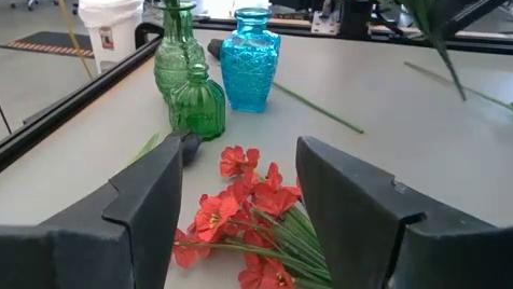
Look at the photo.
If objects were handed over in order from the top of the image to the bottom, which of the blue vase @ column 249, row 56 or the green vase @ column 196, row 105 would be handed over last? the green vase
If the items were numbered upward starting from the bottom of the picture, which of the blue vase @ column 249, row 56 or the green vase @ column 196, row 105 gets the larger number? the blue vase
